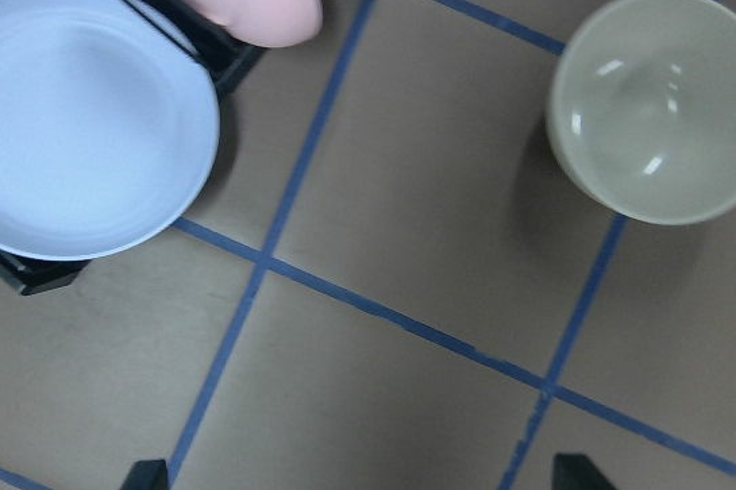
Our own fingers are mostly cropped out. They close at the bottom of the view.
**Question:** How far ahead of the fingertips, along the approach axis, is the blue plate at x=60, y=122?
**Answer:** around 12.1 inches

**Question:** What move in the plane at right angles to the fingers makes the tool tip face the blue plate at x=60, y=122 head-on?
**Answer:** 7.6 inches left / 4.4 inches up

